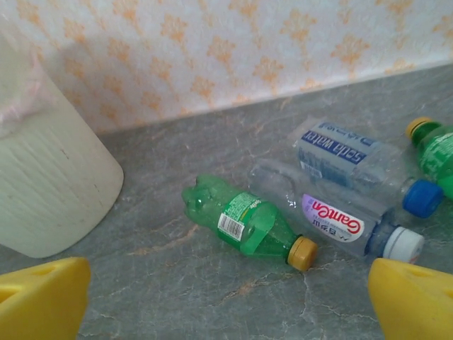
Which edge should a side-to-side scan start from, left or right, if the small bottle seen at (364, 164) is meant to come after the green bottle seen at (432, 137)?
right
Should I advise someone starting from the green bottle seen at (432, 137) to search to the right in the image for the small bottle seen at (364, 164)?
no
